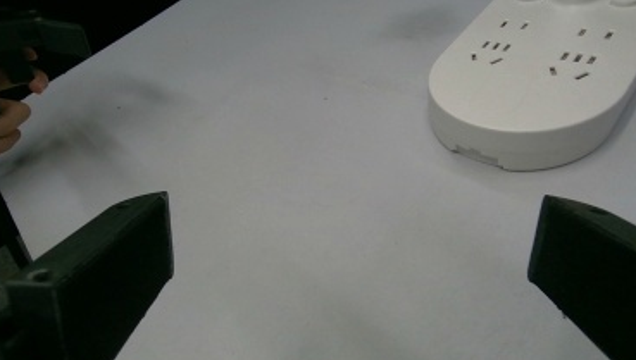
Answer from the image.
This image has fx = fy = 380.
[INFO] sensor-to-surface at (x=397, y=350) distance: 0.162 metres
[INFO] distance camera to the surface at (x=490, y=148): 0.195 metres
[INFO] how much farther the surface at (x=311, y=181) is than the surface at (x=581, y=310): 0.160 metres
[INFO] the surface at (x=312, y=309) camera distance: 0.185 metres
